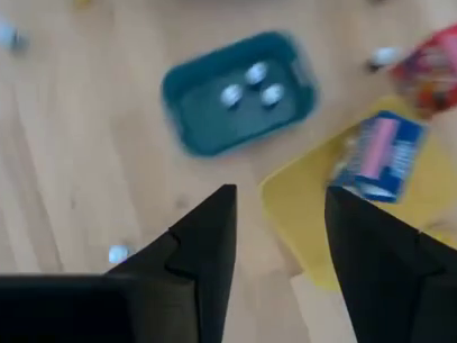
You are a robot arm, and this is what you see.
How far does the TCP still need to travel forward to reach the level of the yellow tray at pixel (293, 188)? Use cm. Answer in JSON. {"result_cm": 28.4}
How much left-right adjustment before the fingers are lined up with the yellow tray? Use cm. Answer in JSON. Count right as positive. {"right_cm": 3.8}
